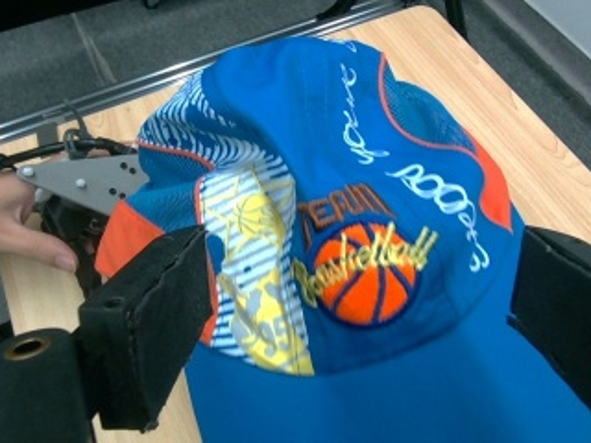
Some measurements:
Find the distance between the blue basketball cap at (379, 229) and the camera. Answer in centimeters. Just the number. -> 11.2
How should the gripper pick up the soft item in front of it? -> Pinch a fold of the fabric gently and lift slowly so it doesn't slip or stretch.
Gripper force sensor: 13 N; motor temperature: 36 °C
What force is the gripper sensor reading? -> 13 N
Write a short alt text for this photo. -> A colourful blue cap with a basketball design lies on a table between black gripper jaws, with a hand at the left.
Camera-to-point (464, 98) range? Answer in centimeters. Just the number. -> 48.9
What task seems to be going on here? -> Handling a piece of headwear on a table
